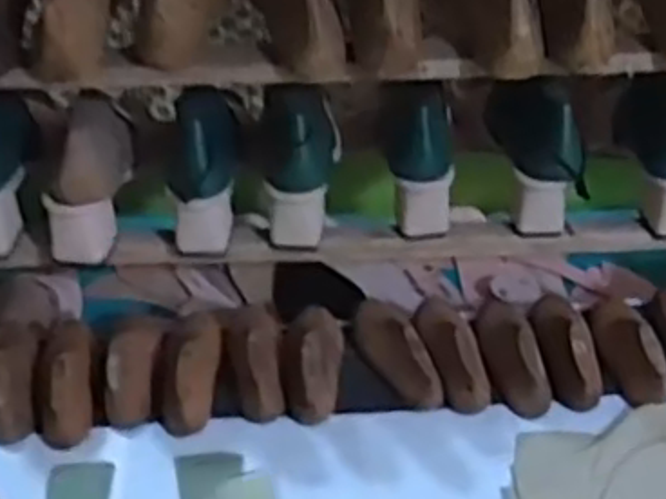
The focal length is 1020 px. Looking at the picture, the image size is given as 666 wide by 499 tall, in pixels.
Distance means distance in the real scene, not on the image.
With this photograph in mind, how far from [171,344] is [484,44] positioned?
0.412 m

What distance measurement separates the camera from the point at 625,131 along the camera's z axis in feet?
3.160

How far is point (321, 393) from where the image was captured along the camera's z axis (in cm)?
91.2

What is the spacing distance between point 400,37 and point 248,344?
1.041 ft

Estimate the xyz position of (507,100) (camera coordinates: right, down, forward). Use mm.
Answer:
(165, -140, 948)

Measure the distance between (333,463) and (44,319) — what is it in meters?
0.411

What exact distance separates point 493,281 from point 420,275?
0.322ft

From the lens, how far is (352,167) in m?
1.273

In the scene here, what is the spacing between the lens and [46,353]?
0.961 meters

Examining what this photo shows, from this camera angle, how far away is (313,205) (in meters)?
0.913

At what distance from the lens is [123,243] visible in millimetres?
957

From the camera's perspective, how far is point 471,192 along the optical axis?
1.330 metres

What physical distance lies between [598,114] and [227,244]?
470 millimetres

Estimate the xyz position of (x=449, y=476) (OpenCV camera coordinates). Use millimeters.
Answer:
(99, 191, 864)

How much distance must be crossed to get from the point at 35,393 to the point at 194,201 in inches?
8.70

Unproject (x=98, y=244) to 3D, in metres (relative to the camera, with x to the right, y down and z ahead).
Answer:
(-0.206, -0.005, 0.928)

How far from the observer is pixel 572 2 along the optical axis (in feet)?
2.546

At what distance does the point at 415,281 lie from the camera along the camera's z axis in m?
1.254
